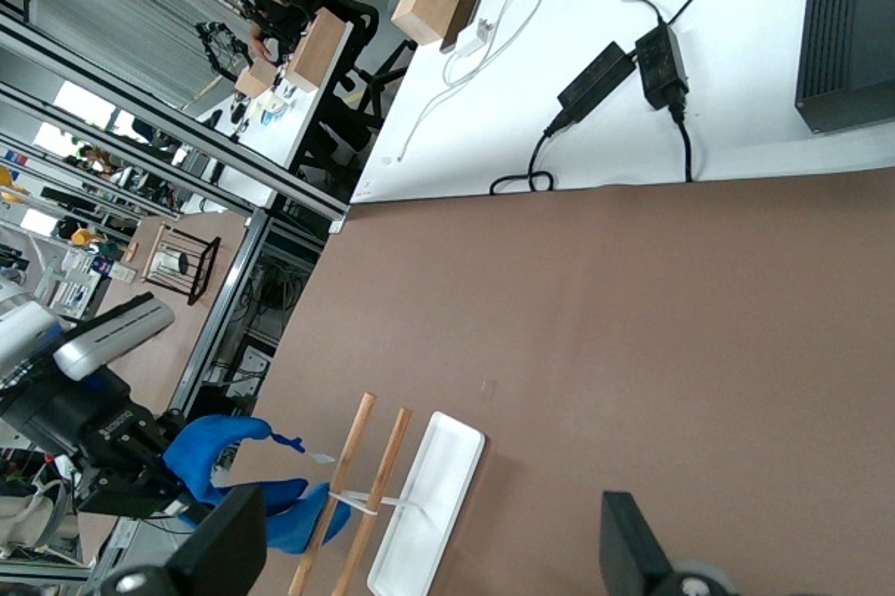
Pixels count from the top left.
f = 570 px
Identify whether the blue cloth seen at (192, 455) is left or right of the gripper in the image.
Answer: Going by the photo, left.
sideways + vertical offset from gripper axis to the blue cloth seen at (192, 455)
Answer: It's 20.8 cm left and 9.8 cm down.
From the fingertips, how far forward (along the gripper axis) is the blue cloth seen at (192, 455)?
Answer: It's 27.2 cm.
